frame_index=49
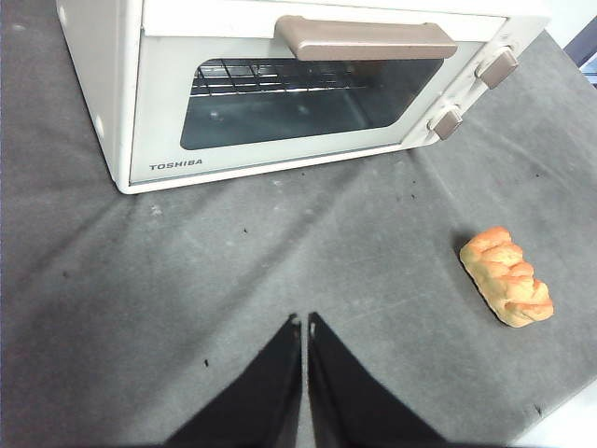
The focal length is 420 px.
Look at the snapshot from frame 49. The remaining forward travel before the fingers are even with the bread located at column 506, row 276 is 26.7 centimeters.
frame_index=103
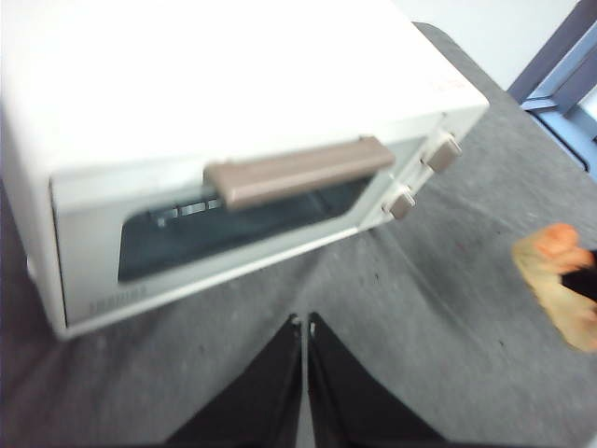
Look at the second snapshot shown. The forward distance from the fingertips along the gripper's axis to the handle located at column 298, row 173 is 13.5 centimeters.
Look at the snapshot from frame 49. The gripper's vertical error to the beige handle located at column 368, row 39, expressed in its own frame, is 8.7 centimeters up.
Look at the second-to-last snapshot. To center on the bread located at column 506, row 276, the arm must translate right.
